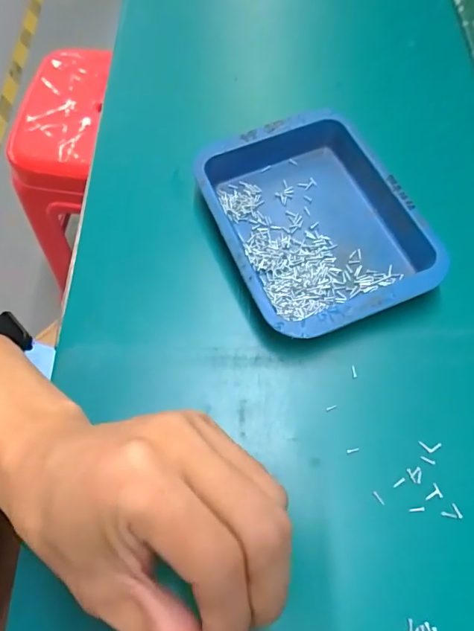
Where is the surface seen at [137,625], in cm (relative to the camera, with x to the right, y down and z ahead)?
(-3.3, 10.2, 14.9)

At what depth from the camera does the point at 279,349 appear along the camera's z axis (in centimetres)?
28.5

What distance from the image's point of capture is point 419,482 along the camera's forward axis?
247 mm

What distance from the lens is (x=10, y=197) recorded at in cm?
124.1

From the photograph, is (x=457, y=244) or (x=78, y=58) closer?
(x=457, y=244)

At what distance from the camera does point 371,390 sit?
0.266 metres

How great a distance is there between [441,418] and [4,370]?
0.232 m

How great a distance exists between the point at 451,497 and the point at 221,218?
21.0 cm

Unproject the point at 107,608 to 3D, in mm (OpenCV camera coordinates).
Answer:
(-43, 98, 152)

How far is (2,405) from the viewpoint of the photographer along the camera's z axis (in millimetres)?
201

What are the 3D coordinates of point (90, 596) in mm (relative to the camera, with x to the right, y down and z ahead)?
(-49, 94, 153)

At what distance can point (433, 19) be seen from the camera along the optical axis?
0.416 meters

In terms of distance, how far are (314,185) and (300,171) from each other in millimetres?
19

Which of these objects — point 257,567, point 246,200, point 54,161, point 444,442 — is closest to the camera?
point 257,567

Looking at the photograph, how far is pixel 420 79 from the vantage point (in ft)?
1.331

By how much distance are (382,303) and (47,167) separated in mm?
609

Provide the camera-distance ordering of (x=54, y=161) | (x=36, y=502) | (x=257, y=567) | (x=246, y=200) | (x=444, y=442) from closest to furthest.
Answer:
(x=257, y=567) < (x=36, y=502) < (x=444, y=442) < (x=246, y=200) < (x=54, y=161)

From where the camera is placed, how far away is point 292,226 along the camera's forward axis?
12.24 inches

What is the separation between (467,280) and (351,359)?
0.342 feet

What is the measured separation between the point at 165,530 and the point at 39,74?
2.675 feet

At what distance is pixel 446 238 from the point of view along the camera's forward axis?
338 mm

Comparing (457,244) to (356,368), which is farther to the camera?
(457,244)

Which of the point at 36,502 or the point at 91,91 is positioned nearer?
the point at 36,502
